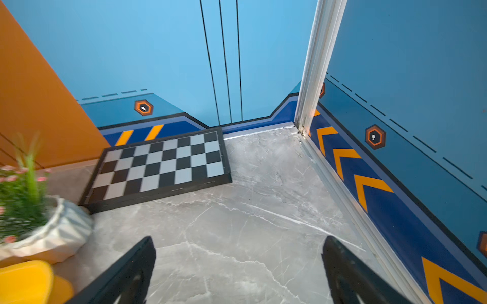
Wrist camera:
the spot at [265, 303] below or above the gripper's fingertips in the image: below
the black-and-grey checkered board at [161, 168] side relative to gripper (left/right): left
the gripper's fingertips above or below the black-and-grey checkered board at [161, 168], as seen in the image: below
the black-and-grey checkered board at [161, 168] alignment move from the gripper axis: 18.2 centimetres left, 12.8 centimetres down
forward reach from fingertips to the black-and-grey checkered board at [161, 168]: 27.3 centimetres
